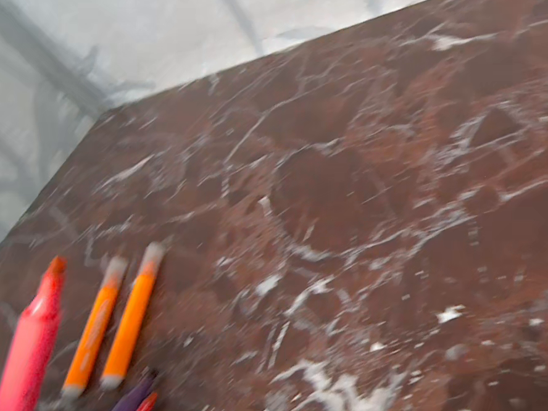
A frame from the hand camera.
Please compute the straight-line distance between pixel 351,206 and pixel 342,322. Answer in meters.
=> Approximately 0.101 m.
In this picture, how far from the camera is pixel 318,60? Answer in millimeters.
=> The depth is 548 mm.
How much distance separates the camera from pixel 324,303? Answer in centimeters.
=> Around 30.4 cm.
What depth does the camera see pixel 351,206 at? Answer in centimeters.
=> 34.9 cm or so.
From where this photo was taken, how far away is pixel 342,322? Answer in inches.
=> Somewhere near 11.2 in.
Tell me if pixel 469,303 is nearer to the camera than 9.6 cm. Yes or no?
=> No.
